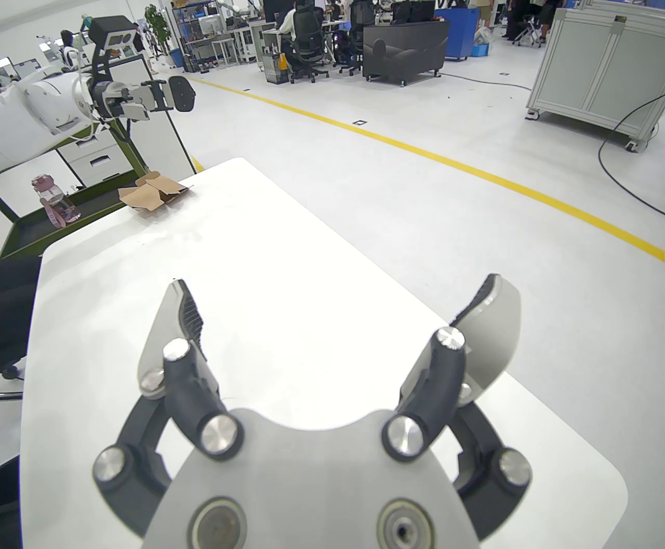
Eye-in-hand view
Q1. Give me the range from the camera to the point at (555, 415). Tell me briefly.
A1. 0.25 m from the camera.

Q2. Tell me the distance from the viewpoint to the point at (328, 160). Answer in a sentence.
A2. The camera is 1.99 m from the point at (328, 160).

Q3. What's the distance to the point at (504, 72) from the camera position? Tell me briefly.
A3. 3.19 m, roughly.

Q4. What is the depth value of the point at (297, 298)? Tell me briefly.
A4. Around 0.41 m.

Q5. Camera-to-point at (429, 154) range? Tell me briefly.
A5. Estimated at 1.92 m.

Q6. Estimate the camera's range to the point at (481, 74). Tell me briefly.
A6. Roughly 3.20 m from the viewpoint.

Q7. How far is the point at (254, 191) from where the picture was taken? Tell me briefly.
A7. Roughly 0.62 m from the viewpoint.

